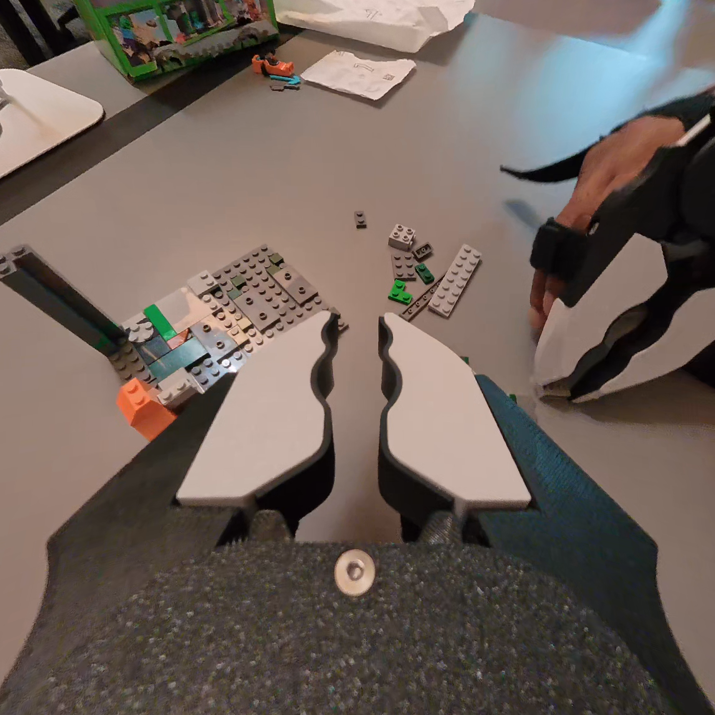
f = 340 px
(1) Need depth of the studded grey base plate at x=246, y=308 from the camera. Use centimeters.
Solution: Approximately 22.5cm.
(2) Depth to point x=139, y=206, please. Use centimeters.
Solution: Approximately 27.2cm.
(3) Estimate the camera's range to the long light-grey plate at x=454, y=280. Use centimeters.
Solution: Approximately 24.0cm.
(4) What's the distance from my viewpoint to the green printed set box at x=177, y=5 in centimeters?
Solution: Approximately 32.7cm.
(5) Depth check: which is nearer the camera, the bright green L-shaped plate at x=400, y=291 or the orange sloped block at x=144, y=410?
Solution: The orange sloped block.
